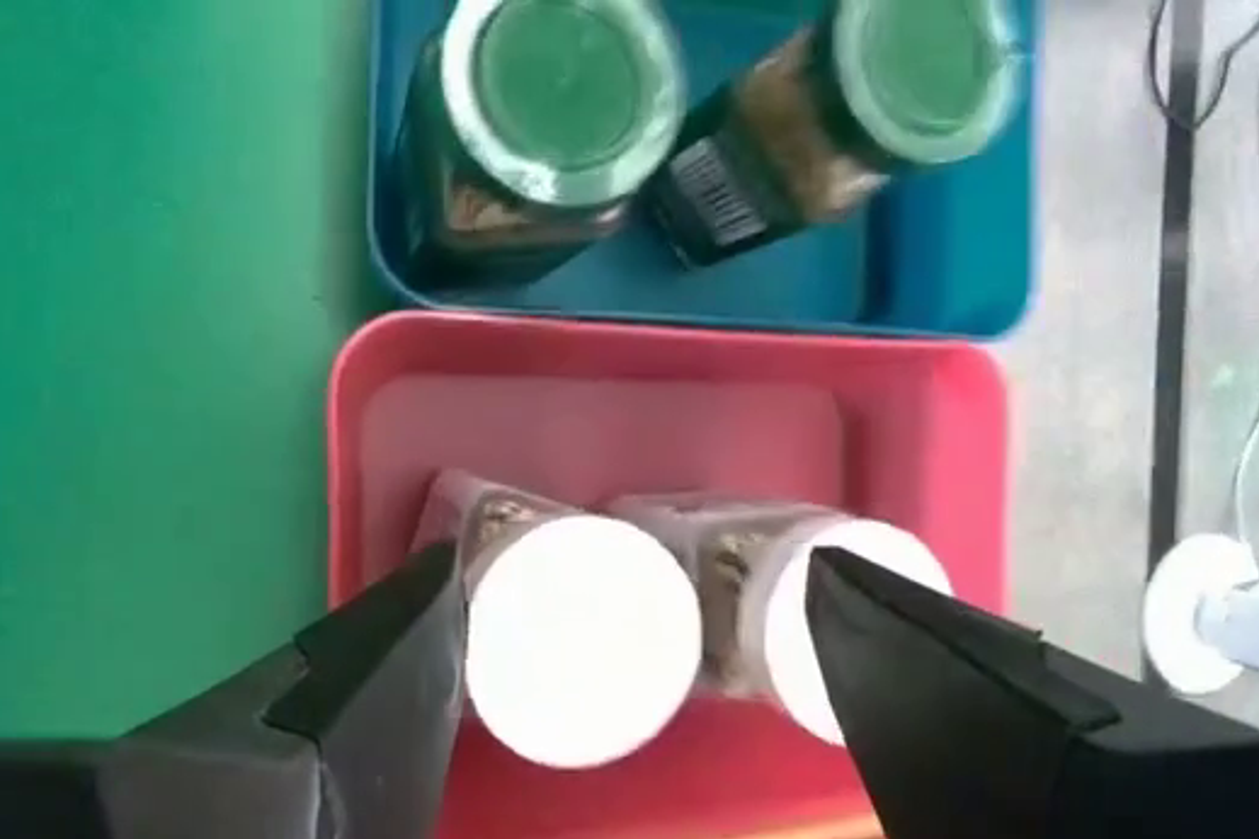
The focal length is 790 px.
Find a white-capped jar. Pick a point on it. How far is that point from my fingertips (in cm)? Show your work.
Where the fingertips would meet: pixel (651, 576), depth: about 10.9 cm
White-capped jar: pixel (585, 609), depth: about 14.2 cm
Ahead = object depth - fingertip depth = 14.2 - 10.9 = 3.3 cm
Right of the fingertips: about -0.9 cm
Down from the fingertips: about 1.2 cm
Straight-line distance = sqrt(ahead^2 + right^2 + down^2) = sqrt(3.3^2 + (-0.9)^2 + 1.2^2) = 3.6 cm
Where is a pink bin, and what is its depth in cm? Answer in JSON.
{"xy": [590, 413], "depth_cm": 25.1}
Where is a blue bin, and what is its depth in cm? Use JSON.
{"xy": [913, 270], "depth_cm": 26.1}
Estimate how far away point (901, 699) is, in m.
0.080
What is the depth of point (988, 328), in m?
0.233
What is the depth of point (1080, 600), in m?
1.258
